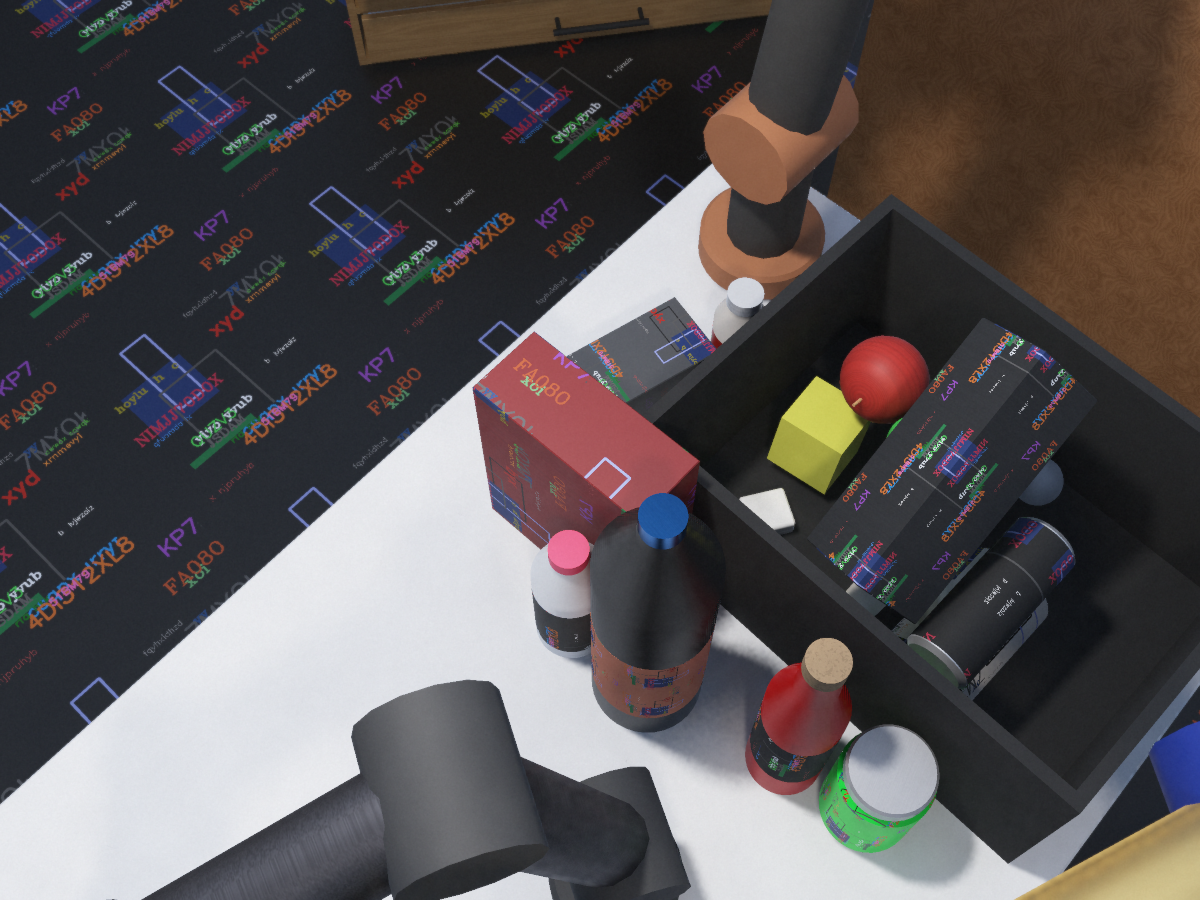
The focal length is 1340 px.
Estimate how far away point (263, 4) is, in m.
2.308
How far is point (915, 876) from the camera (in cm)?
100.3
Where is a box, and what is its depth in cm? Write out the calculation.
Position in the image: (951, 469)
Edges: (856, 584), (1046, 351)
Size in the image = √((1046 - 856)² + (584 - 351)²) = 301 px
Actual size ≈ 20.0 cm
Distance = focal length × actual size / size in the image = 1340 × 20.0 / 301 = 89.0 cm
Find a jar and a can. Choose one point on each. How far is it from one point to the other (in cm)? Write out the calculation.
Jar: pixel (879, 788), depth ≈ 91.9 cm
Can: pixel (993, 600), depth ≈ 95.7 cm
Gap across the image ≈ 15.3 cm
Depth gap = 95.7 - 91.9 = 3.8 cm
Total distance = √(gap across the image² + depth gap²) = √(15.3² + 3.8²) = 15.8 cm
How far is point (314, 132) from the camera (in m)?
2.177
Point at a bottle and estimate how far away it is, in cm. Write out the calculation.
Position in the image: (653, 612)
Edges: (590, 613), (717, 613)
Size in the image = 717 - 590 = 127 px
Actual size ≈ 8.5 cm
Distance = focal length × actual size / size in the image = 1340 × 8.5 / 127 = 89.7 cm
